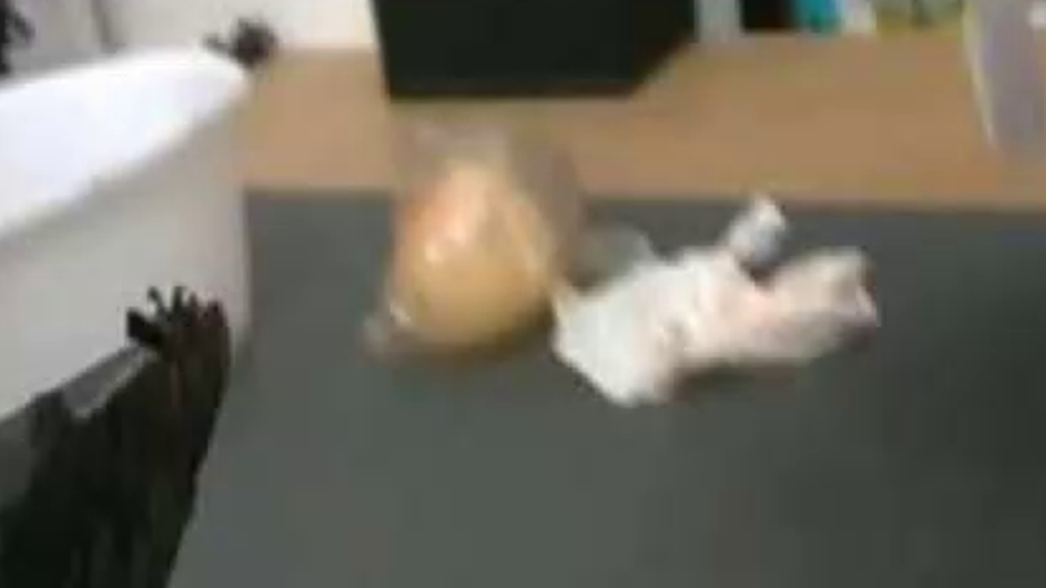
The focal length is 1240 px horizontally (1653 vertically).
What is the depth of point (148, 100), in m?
0.634
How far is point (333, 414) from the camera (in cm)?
52.4
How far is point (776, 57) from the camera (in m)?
0.809
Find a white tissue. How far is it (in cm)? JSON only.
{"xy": [687, 313], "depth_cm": 49.7}
